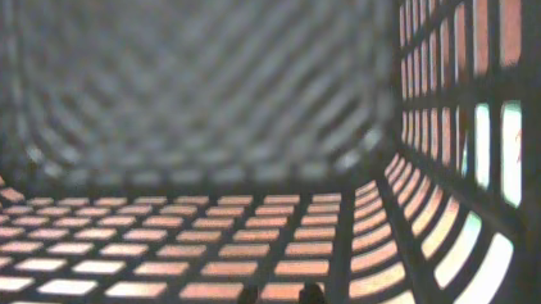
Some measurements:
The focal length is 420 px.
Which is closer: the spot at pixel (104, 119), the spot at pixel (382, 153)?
spot at pixel (382, 153)
